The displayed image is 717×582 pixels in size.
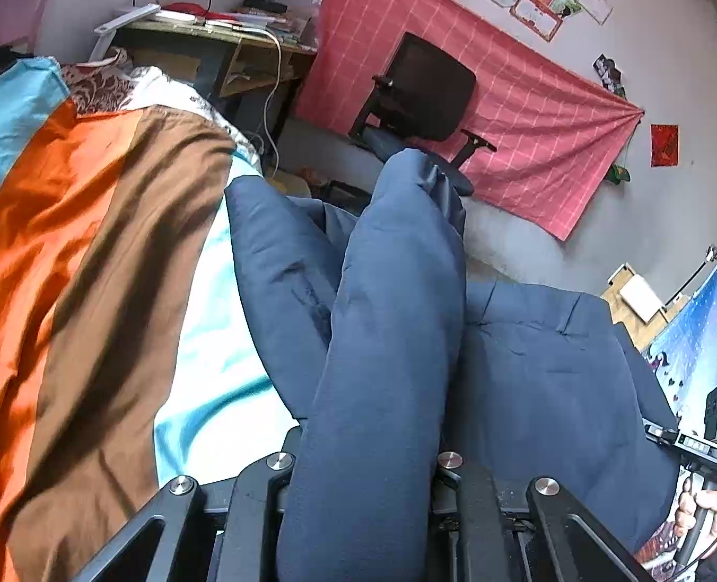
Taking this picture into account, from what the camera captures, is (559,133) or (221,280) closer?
(221,280)

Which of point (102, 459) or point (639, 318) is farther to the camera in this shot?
point (639, 318)

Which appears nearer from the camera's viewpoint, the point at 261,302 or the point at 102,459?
the point at 261,302

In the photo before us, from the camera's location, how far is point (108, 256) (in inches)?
10.46

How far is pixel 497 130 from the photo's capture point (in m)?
1.498

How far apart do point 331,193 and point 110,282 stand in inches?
60.78

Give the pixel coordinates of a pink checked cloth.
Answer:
[518, 116]

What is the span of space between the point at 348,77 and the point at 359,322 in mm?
1637

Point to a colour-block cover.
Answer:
[67,275]

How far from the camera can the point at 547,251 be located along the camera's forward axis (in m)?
1.960

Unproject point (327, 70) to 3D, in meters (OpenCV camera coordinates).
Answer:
(-0.151, -1.081, 1.321)

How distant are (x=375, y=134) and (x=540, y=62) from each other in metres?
1.069

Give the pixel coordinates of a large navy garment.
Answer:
(545,371)

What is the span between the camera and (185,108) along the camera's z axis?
42.1 centimetres

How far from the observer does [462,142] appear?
148.8cm

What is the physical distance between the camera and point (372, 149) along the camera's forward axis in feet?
3.777

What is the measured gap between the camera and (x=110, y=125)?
0.344 m

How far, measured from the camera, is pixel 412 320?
0.106 m

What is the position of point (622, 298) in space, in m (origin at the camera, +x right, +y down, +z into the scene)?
(1.238, 0.009, 1.159)

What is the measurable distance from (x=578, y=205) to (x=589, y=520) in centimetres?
218.7
